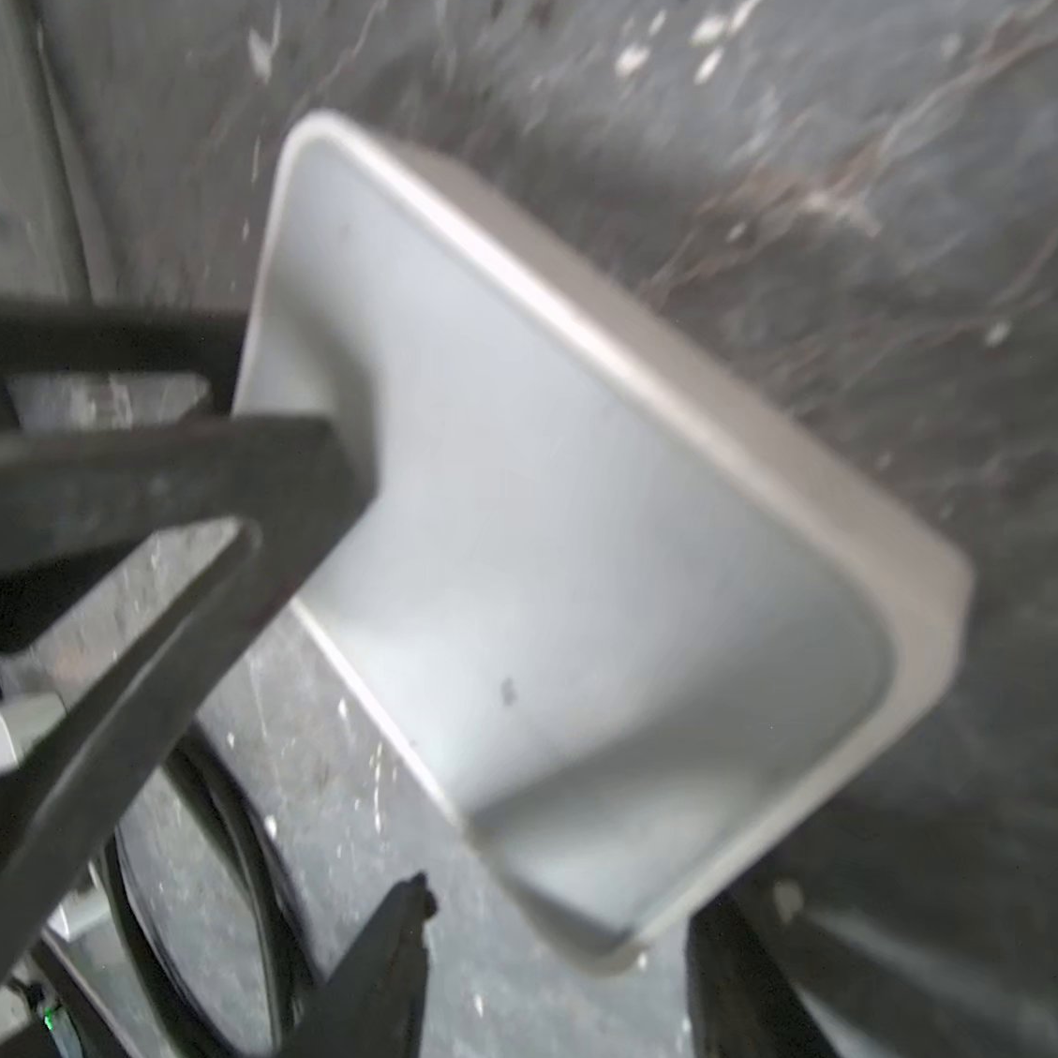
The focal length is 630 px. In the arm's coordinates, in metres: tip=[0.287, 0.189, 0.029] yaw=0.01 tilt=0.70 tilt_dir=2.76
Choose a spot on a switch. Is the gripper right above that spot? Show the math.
Switch: pixel (621, 532)
Going straight down, the gripper lands at: (552, 911)
Error right in the image ≈ 0.015 m
Error up in the image ≈ 0.057 m
Image right, in the arm's axes = (cos(yaw), sin(yaw)) = (cos(0.01), sin(0.01)) = (1.000, 0.010)
Image up, in the arm's axes = (-sin(yaw), cos(yaw)) = (-0.010, 1.000)
Move = error right · image right + error up · image up = 0.015 · (1.000, 0.010) + 0.057 · (-0.010, 1.000) = (0.014, 0.057) m
Goal = tip + move = (0.287, 0.189) + (0.014, 0.057) = (0.301, 0.246) m
Distance to move = √(0.014² + 0.057²) = 0.059 m
Lined up (within 0.02 m)? 0.059 ≥ 0.02, so no
